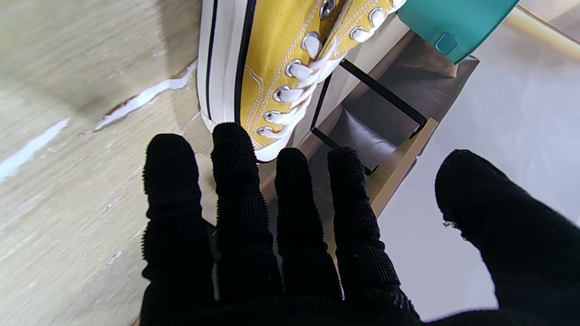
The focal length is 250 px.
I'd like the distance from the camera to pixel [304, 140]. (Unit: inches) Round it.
20 in
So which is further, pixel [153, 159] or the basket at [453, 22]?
the basket at [453, 22]
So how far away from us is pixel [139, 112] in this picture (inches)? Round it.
5 in
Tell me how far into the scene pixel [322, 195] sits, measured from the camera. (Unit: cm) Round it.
50 cm
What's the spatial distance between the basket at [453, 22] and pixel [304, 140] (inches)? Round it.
12 in
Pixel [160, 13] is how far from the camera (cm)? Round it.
11 cm
